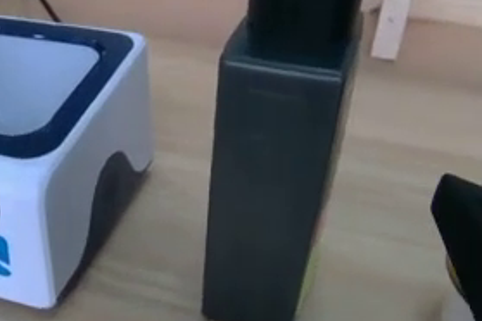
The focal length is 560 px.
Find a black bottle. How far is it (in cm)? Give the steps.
Position in the image: (289, 56)
Endpoints: (216, 104), (343, 124)
Size in pixels = √((343 − 216)² + (124 − 104)²) = 129 px
Physical size ≈ 3.3 cm
Depth = focal length × physical size ÷ size in pixels = 560 × 3.3 ÷ 129 = 14.3 cm
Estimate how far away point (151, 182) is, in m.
0.268
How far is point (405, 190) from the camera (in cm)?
26.7
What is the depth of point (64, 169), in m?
0.185
